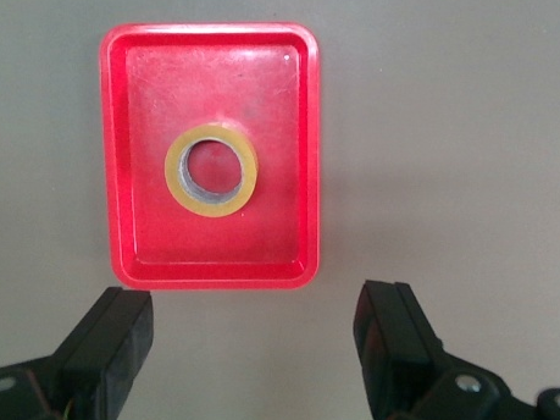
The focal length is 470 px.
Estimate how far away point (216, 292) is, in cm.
63.8
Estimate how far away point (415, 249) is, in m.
0.63
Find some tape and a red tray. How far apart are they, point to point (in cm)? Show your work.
Tape: pixel (212, 204), depth ~ 57.3 cm
Red tray: pixel (171, 78), depth ~ 60.0 cm
Gap in the image plane ~ 16.6 cm
Depth gap = 60.0 - 57.3 = 2.7 cm
Total distance = sqrt(gap in the image plane**2 + depth gap**2) = sqrt(16.6**2 + 2.7**2) = 16.8 cm
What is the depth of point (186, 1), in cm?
58.7
